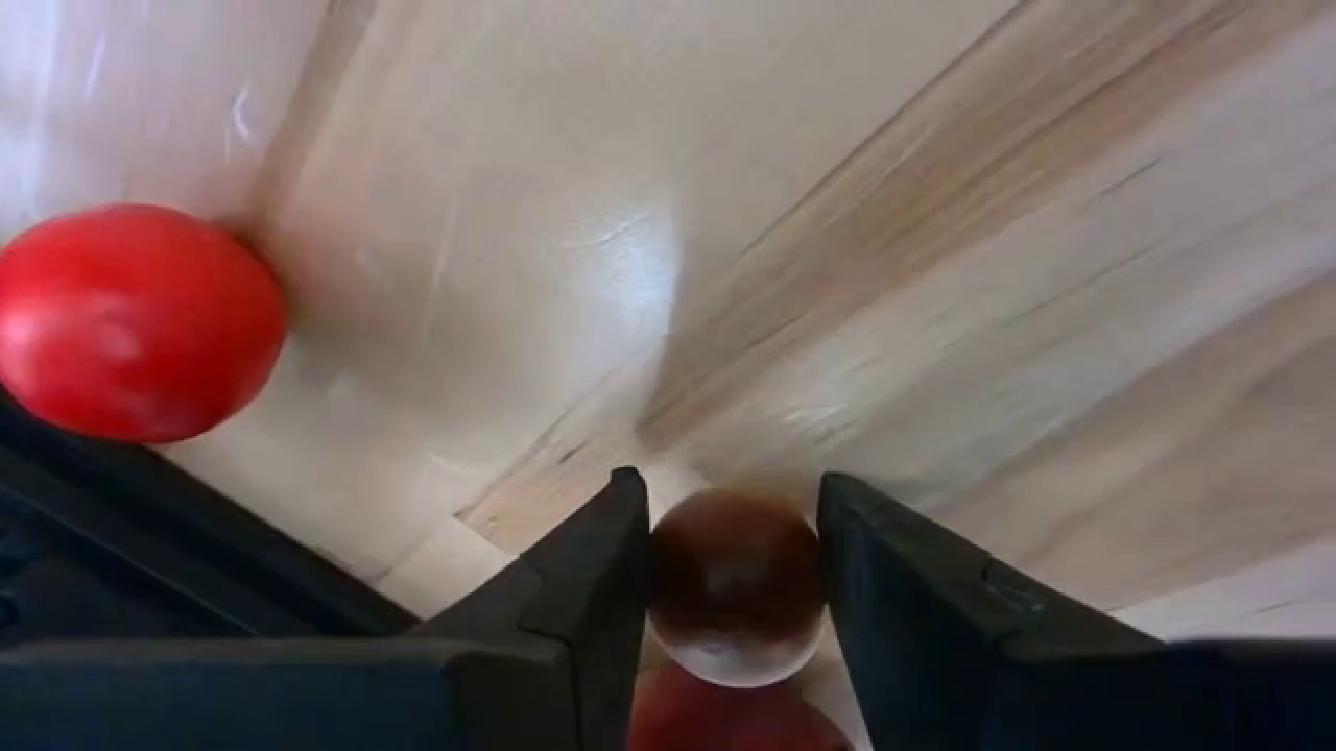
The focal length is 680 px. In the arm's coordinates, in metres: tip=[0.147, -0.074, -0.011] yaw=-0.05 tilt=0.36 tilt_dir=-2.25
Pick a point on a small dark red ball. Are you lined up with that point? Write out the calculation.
Small dark red ball: at (733, 587)
Spot straight below the gripper: (736, 499)
Gap right in the image ~ 0.002 m
Gap up in the image ~ 0.002 m
Image right, in the arm's axes = (cos(yaw), sin(yaw)) = (cos(-0.05), sin(-0.05)) = (0.999, -0.050)
Image up, in the arm's axes = (-sin(yaw), cos(yaw)) = (0.050, 0.999)
Move = gap right * image right + gap up * image up = 0.002 * (0.999, -0.050) + 0.002 * (0.050, 0.999) = (0.002, 0.002) m
Target = tip + move = (0.147, -0.074) + (0.002, 0.002) = (0.149, -0.072) m
Distance to move = sqrt(0.002**2 + 0.002**2) = 0.003 m
Lined up (within 0.02 m)? 0.003 < 0.02, so yes
